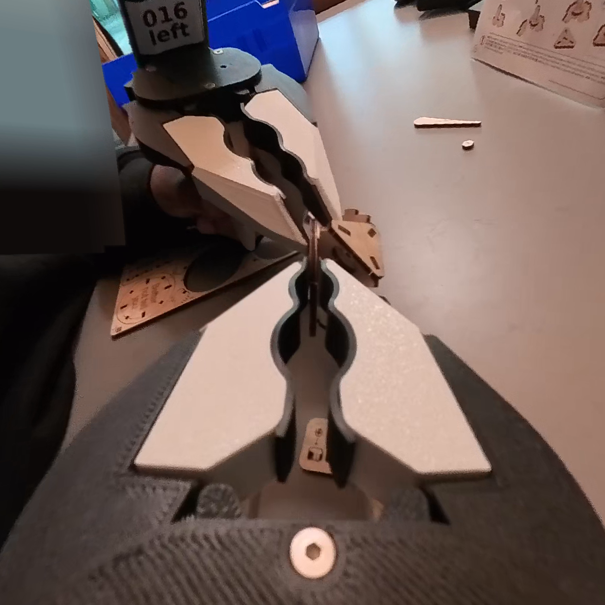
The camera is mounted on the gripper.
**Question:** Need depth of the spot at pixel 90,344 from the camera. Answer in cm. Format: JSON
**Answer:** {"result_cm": 30.1}

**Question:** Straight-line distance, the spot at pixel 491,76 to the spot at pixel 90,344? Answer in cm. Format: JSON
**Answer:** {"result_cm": 43.1}

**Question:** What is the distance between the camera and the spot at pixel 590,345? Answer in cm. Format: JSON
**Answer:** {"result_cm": 16.8}

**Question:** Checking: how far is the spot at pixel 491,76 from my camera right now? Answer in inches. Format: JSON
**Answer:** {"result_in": 13.7}

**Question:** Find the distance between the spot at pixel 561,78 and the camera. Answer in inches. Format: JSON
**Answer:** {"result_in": 11.4}

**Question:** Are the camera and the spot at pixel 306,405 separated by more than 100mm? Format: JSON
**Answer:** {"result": true}

